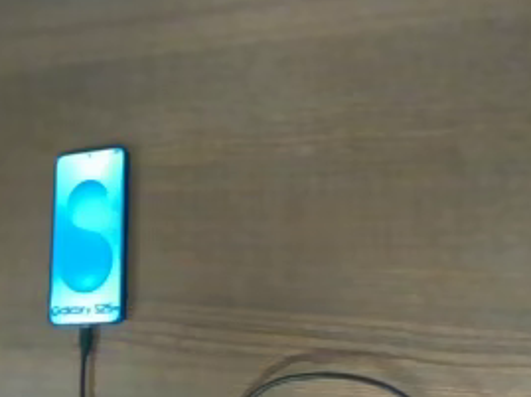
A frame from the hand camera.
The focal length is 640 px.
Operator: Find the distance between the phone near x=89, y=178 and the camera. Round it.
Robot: Maybe 23 in.
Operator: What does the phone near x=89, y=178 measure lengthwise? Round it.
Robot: I'd guess 6 in.
